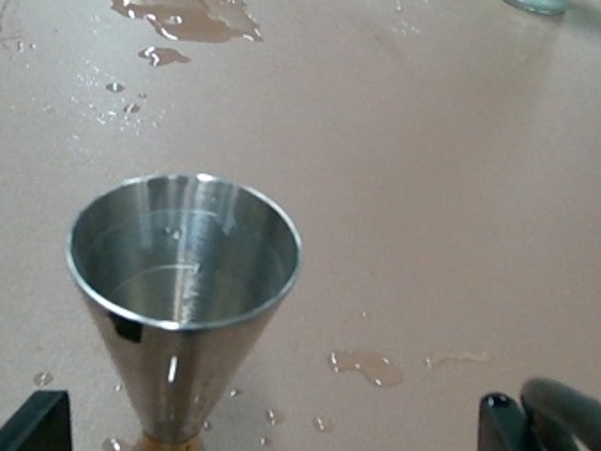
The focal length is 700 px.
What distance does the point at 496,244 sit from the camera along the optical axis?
1.178ft

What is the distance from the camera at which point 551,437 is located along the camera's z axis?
0.128 m

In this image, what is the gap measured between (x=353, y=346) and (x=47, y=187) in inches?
6.68

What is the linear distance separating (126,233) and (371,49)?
1.377 feet

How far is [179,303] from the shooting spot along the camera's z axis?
6.61 inches

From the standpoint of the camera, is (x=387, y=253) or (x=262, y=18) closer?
(x=387, y=253)

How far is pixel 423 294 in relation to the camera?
0.320 metres

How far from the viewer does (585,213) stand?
1.298ft

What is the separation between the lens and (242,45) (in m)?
0.511

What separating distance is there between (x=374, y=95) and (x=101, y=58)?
0.187 metres

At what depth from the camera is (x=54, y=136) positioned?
378 millimetres

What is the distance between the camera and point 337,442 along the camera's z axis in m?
0.251

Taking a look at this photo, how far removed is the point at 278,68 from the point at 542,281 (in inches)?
9.54

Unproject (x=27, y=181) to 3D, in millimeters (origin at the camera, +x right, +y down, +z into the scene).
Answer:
(-134, -22, 343)

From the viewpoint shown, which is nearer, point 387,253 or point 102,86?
point 387,253

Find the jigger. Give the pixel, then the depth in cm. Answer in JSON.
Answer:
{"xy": [183, 331], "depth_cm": 12.8}

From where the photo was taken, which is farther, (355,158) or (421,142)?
(421,142)

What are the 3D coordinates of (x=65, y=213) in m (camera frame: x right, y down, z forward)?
(-0.110, -0.006, 0.328)
